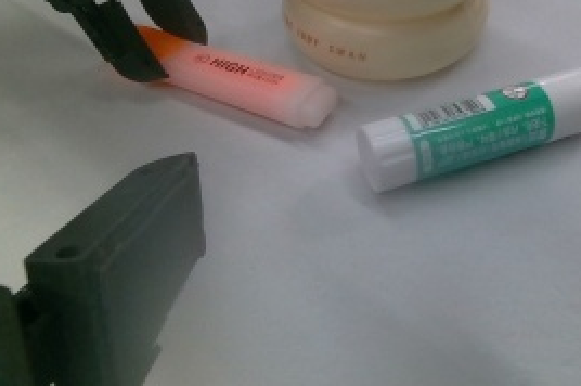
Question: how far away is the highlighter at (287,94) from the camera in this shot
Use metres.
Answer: Roughly 0.194 metres from the viewpoint.

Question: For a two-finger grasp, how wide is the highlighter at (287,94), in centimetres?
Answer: I'd say 2.3 centimetres.

